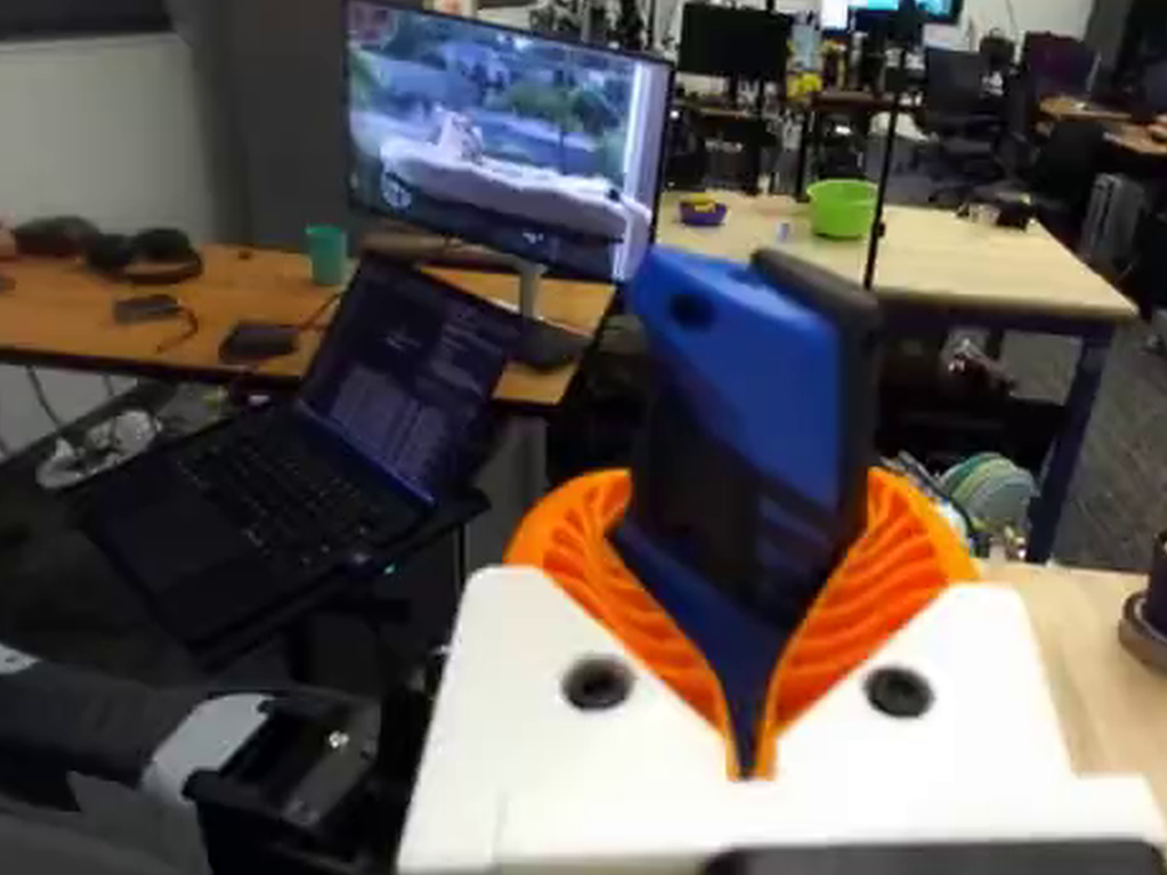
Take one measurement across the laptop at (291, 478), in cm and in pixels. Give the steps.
Real size: about 41.7 cm
Edges: (147, 596), (501, 308)
Apparent size = sqrt((501 - 147)^2 + (596 - 308)^2) = 456 px
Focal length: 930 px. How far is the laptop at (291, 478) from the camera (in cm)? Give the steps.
Depth = focal length * real size / apparent size = 930 * 41.7 / 456 = 85.0 cm
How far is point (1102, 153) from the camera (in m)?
5.80
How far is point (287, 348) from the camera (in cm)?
155.1
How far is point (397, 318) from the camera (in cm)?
102.9
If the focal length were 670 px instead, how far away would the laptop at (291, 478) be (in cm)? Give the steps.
Depth = focal length * real size / apparent size = 670 * 41.7 / 456 = 61.3 cm
